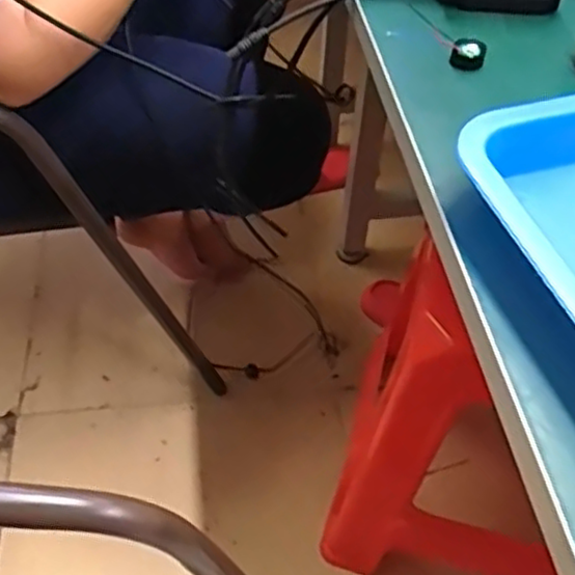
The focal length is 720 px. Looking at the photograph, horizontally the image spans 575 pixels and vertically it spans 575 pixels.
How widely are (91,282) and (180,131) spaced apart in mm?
610

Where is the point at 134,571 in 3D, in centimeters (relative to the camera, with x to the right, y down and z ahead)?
(-21.2, 39.1, 100.3)

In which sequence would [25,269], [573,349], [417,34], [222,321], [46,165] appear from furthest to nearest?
1. [25,269]
2. [222,321]
3. [46,165]
4. [417,34]
5. [573,349]

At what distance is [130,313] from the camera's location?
1262 mm

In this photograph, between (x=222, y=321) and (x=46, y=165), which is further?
(x=222, y=321)

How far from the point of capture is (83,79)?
2.397 feet

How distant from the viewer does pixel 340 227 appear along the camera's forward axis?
55.75 inches

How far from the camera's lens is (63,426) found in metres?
1.172

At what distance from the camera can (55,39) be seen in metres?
0.679

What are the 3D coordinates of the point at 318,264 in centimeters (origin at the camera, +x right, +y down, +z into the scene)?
(5.8, -4.7, 142.7)

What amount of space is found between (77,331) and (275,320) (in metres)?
0.370

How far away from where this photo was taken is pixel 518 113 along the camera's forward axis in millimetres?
386

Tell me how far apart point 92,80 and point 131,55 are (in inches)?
2.00

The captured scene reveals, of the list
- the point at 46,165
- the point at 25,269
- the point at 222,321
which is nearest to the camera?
the point at 46,165

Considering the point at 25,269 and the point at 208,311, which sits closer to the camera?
the point at 208,311

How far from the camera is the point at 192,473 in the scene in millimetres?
1109

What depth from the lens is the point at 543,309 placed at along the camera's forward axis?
341 millimetres

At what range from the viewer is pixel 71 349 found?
126.8 cm

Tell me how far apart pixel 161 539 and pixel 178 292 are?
91.2cm

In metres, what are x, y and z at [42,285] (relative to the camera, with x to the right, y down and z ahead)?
(-0.490, -0.003, 1.413)

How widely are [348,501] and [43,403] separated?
0.549 m

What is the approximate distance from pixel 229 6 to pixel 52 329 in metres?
0.640
